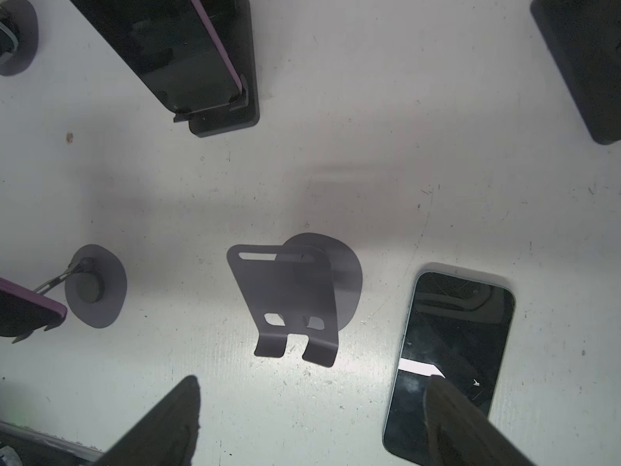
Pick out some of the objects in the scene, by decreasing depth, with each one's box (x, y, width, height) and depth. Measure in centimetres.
1. gray metal phone stand: [34, 244, 93, 84], 28.4 cm
2. black smartphone: [383, 272, 132, 194], 20.6 cm

